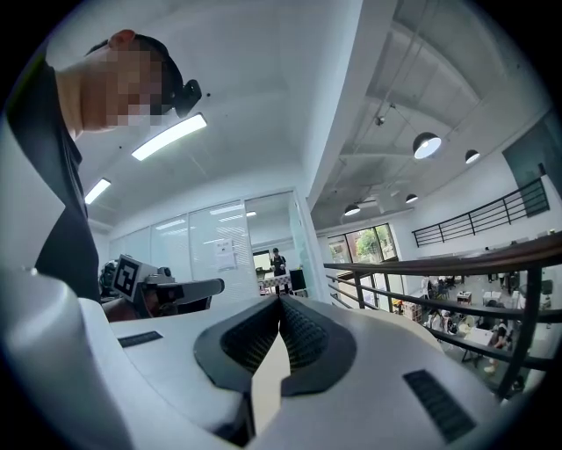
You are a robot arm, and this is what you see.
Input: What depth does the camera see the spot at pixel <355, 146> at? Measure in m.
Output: 2.769 metres
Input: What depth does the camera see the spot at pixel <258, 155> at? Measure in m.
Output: 2.390 metres
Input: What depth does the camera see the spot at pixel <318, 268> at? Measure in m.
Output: 1.843 metres
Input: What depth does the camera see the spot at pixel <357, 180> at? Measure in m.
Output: 4.038 metres
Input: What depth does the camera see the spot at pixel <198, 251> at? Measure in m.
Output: 1.984 metres
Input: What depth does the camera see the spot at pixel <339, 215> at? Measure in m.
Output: 4.611 metres
